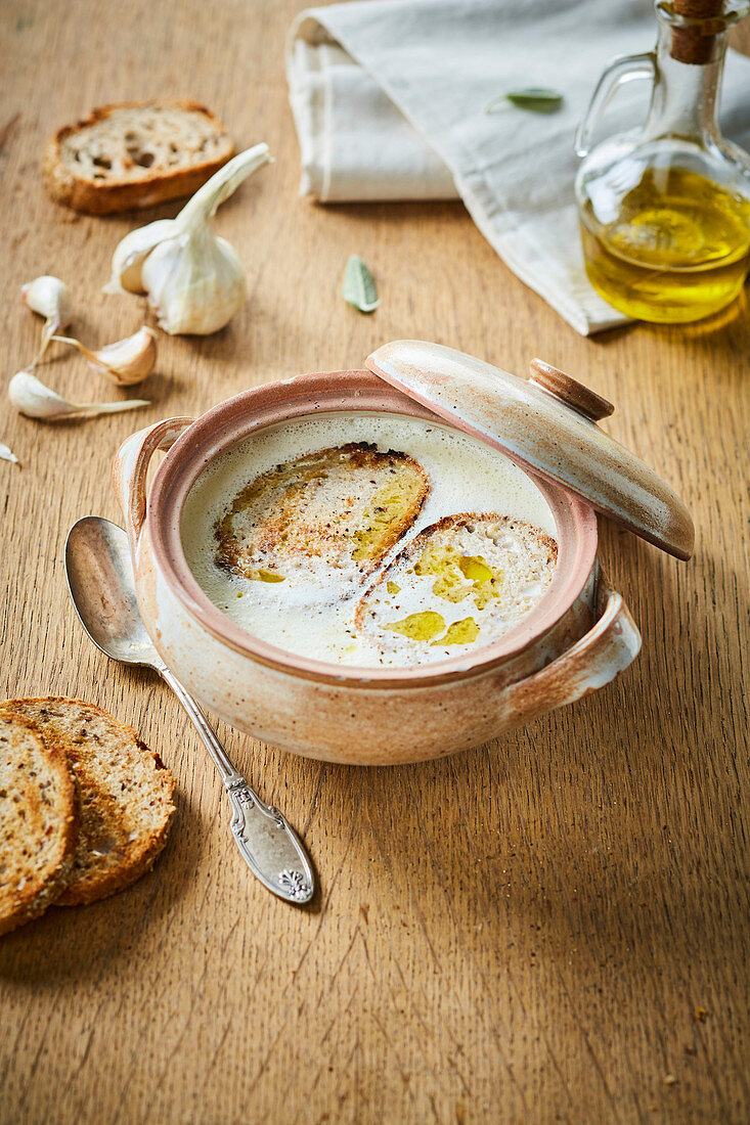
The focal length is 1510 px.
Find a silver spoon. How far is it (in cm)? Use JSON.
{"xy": [136, 647], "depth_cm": 52.7}
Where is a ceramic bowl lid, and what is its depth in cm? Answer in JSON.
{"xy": [540, 432], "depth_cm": 47.0}
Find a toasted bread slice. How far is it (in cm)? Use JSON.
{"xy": [321, 512], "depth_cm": 51.5}
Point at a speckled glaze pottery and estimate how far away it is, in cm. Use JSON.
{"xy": [335, 692], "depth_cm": 44.0}
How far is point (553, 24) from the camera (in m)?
0.79
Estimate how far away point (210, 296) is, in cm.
65.3
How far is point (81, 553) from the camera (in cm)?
55.1
